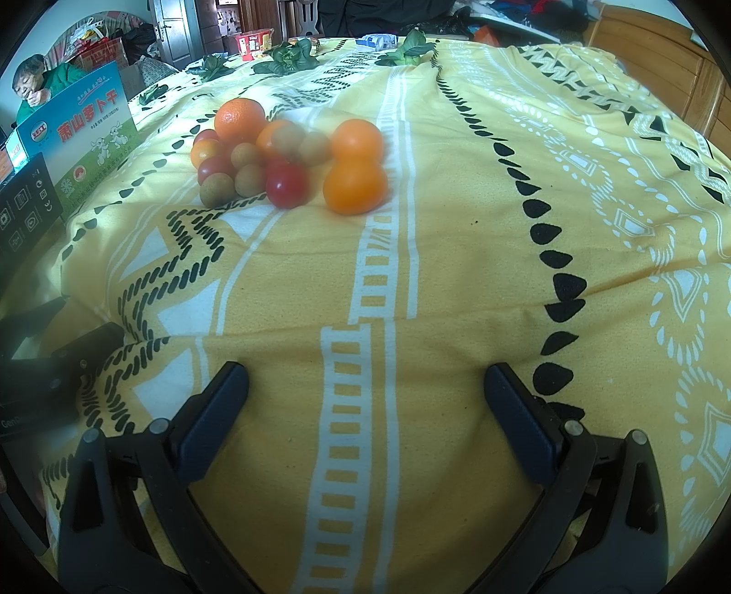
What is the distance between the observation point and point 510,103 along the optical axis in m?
0.26

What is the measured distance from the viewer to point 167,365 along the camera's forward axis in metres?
0.10

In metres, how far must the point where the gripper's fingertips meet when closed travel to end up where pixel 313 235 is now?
0.07

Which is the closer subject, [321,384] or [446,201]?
[321,384]

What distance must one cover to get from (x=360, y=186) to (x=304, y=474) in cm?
13.2

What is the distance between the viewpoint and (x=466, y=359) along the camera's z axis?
0.306 ft

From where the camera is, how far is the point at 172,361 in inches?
3.94

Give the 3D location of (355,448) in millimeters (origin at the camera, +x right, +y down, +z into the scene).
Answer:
(-1, 50, 80)

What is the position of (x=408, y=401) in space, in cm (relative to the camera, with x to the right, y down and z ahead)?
(1.6, 3.7, 8.7)

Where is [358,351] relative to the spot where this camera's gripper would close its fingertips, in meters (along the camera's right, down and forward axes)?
(-0.002, -0.015, -0.032)

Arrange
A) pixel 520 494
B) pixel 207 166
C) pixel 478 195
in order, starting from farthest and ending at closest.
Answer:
1. pixel 207 166
2. pixel 478 195
3. pixel 520 494

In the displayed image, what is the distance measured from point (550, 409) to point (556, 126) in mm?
343

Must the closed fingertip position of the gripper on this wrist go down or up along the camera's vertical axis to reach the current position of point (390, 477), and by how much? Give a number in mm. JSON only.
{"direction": "down", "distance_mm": 22}

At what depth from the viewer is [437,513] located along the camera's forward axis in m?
0.07

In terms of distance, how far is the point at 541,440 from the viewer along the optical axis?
5.9 cm

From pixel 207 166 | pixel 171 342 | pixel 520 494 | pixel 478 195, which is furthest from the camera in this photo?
pixel 207 166

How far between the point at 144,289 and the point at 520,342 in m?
0.18

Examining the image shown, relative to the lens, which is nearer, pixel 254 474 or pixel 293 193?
pixel 254 474

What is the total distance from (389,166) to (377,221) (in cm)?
5.4

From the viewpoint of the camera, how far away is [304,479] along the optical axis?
0.240 ft

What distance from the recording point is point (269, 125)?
7.21 inches

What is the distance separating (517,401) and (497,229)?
0.09m

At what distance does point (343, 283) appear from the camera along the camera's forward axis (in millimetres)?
115

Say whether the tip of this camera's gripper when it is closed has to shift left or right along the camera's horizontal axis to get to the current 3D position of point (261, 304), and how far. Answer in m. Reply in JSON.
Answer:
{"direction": "left", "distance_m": 0.042}

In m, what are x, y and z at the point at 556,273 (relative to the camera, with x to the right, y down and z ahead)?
(0.088, -0.008, 0.104)

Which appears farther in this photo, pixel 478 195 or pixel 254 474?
pixel 478 195

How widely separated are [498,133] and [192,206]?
0.875 ft
